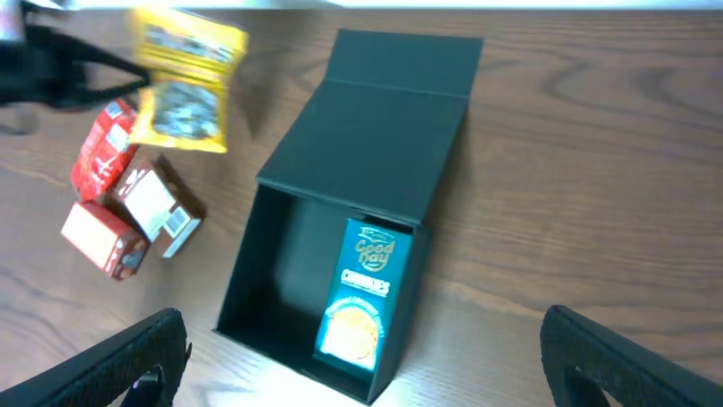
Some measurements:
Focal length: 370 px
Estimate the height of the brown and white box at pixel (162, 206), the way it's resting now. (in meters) around 0.029 m
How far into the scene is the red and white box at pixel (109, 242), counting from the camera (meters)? around 0.548 m
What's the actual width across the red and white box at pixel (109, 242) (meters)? around 0.074 m
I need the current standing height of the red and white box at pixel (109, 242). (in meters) around 0.044 m
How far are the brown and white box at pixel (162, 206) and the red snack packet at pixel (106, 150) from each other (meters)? around 0.167 m
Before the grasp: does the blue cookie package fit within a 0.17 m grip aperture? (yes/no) yes
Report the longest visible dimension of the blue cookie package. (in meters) around 0.150 m
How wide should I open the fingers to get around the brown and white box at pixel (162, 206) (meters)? around 0.085 m
